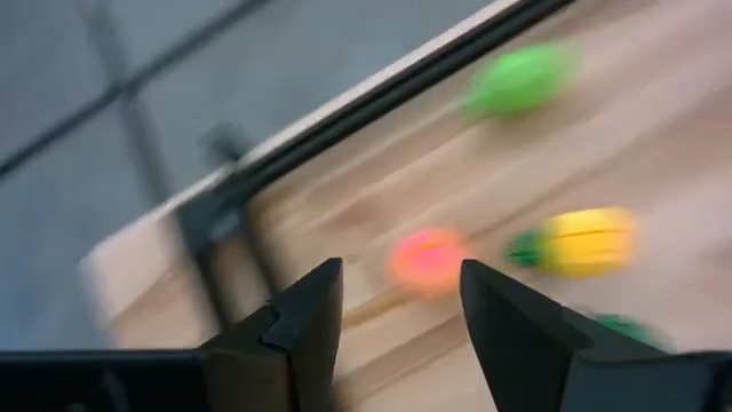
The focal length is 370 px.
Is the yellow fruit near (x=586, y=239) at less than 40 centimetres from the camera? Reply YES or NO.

YES

